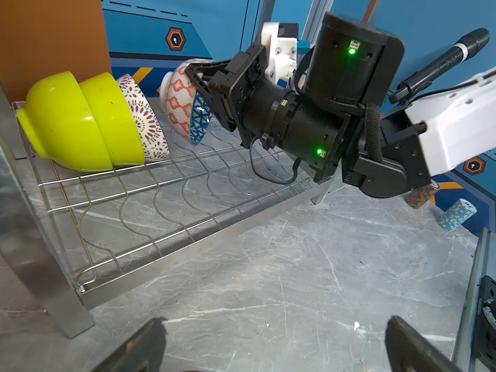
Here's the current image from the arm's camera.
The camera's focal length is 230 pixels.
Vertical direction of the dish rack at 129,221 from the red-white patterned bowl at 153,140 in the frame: down
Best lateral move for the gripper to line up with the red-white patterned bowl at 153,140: left.
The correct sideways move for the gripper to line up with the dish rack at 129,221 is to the left.
